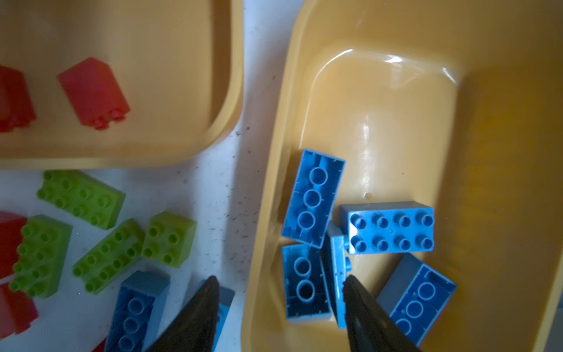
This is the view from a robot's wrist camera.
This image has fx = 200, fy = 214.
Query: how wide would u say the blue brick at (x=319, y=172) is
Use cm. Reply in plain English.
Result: Side to side, the width of the blue brick at (x=319, y=172) is about 3.1cm.
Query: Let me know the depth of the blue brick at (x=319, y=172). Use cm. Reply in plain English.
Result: From where the picture was taken, the blue brick at (x=319, y=172) is about 14.6cm away.
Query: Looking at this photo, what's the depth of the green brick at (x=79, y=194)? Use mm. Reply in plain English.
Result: The estimated depth of the green brick at (x=79, y=194) from the camera is 164mm.
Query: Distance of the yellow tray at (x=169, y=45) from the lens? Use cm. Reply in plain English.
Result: The yellow tray at (x=169, y=45) appears at a camera distance of 16.3cm.
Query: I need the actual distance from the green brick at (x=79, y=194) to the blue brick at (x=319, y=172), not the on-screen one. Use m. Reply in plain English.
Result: The estimated distance from the blue brick at (x=319, y=172) to the green brick at (x=79, y=194) is 0.197m.
